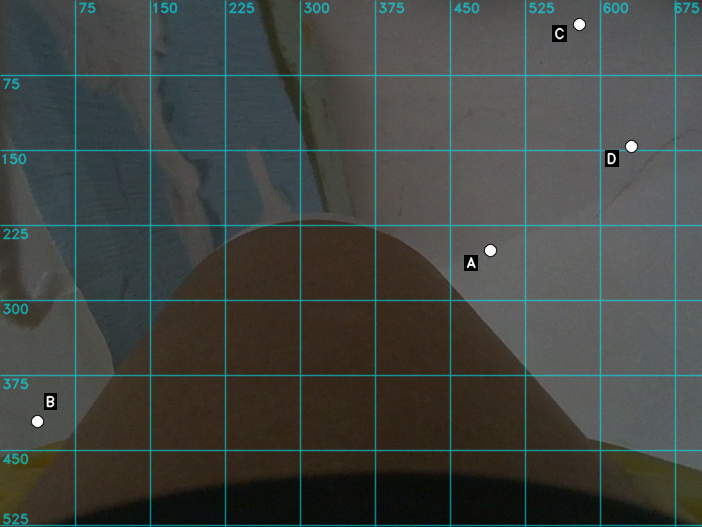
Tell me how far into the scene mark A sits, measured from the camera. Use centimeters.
34.7cm.
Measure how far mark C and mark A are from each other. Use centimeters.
14.4cm.
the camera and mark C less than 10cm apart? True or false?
False.
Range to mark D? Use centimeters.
32.5cm.
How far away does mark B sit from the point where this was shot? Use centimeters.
41.7cm.
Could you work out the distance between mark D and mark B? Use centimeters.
48.5cm.
